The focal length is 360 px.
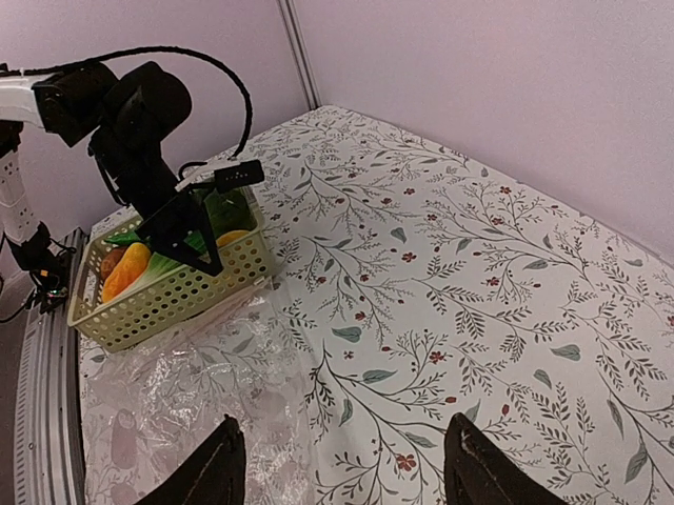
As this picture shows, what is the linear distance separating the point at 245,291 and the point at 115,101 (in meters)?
0.271

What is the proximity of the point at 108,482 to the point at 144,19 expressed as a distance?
0.882 metres

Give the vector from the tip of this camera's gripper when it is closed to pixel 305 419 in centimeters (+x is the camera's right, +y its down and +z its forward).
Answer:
(-3.2, 10.4, 21.4)

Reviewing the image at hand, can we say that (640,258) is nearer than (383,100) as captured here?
Yes

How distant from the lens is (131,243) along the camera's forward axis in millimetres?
515

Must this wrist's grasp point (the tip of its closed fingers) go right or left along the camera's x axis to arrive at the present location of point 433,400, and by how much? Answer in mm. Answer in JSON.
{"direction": "right", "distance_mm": 83}

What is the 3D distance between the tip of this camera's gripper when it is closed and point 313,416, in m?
0.239

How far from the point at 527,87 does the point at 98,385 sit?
707 mm

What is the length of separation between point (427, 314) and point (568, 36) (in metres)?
0.374

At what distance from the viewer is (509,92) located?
44.3cm

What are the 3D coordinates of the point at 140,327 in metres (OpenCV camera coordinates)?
(-0.250, 0.098, 0.400)

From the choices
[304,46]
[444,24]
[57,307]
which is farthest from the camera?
[304,46]

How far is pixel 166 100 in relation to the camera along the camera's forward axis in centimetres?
27.3

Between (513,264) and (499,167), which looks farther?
(499,167)

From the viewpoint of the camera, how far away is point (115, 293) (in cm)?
43.4

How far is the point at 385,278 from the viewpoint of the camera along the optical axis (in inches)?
16.36

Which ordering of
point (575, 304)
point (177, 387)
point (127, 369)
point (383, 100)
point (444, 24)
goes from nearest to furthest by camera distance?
1. point (575, 304)
2. point (177, 387)
3. point (127, 369)
4. point (444, 24)
5. point (383, 100)

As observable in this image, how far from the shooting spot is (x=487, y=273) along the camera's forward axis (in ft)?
1.262

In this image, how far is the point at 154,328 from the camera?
41.0 centimetres

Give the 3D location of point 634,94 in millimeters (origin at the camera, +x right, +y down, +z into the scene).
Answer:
(334, -176, 282)

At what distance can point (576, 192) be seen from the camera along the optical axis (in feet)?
1.407

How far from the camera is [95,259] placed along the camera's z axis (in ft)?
1.577

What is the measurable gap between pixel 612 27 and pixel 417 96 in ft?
1.290

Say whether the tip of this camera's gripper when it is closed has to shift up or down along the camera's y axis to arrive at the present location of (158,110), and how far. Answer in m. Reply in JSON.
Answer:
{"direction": "up", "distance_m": 0.172}

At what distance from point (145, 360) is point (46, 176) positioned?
24.71 inches

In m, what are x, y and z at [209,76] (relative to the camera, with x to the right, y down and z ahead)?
(-0.322, -0.434, 0.784)

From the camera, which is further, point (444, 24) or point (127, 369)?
point (444, 24)
